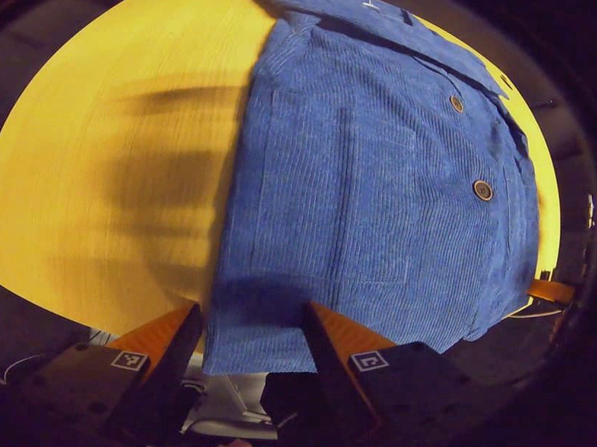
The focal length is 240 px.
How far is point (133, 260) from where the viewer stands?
12.2 cm

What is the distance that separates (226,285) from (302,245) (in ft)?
0.17

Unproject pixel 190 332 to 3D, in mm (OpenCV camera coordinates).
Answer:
(-58, 71, 109)

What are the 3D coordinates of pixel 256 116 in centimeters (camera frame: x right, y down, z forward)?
(-2.5, -8.1, 13.8)

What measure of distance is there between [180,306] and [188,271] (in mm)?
28

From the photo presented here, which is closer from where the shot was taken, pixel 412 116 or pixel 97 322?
pixel 97 322

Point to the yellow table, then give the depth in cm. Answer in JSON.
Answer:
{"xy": [90, 166], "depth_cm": 11.6}

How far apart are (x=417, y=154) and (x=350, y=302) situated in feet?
0.44

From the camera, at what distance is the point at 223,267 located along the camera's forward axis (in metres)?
0.13

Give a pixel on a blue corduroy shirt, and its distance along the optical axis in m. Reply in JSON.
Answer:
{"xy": [367, 180], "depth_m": 0.148}

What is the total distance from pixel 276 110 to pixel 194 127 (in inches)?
2.24

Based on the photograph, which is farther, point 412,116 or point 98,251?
point 412,116

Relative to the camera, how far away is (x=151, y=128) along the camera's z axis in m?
0.13

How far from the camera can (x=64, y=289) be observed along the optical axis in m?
0.11

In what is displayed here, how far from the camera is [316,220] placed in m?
0.14

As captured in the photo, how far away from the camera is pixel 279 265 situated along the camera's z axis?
136 mm

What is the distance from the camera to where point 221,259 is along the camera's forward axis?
12.9cm

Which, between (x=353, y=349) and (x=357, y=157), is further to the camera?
(x=357, y=157)

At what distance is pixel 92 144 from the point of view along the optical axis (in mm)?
117
